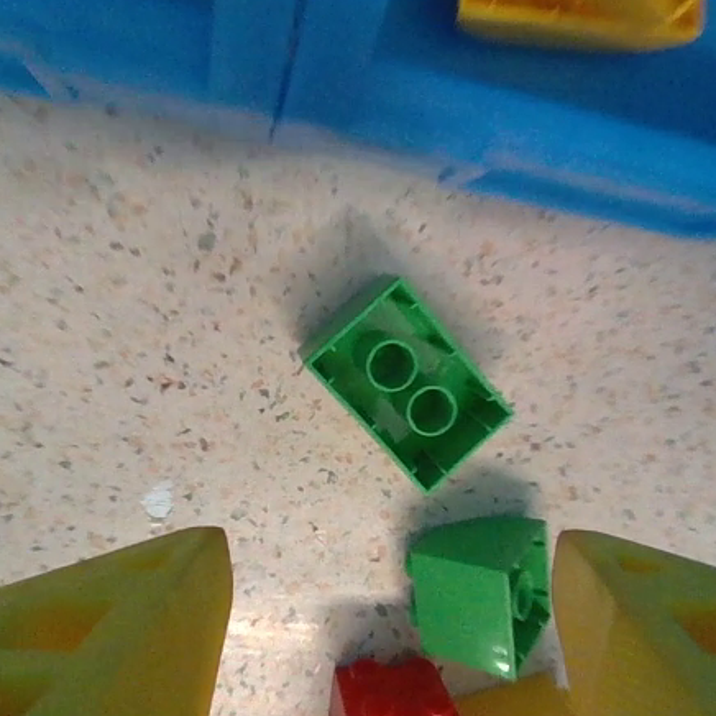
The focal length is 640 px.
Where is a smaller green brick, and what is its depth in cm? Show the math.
Location: (477, 593)
Edges: (478, 518), (478, 670)
Apparent size = 670 - 518 = 152 px
Real size ≈ 4.0 cm
Distance from the camera = focal length · real size / apparent size = 640 · 4.0 / 152 = 16.8 cm
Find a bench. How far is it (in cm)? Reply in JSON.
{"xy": [53, 345], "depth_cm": 16.1}
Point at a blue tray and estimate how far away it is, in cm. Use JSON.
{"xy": [350, 82], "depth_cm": 10.8}
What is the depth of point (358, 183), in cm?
17.3
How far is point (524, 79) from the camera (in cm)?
17.6
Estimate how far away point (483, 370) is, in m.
0.188
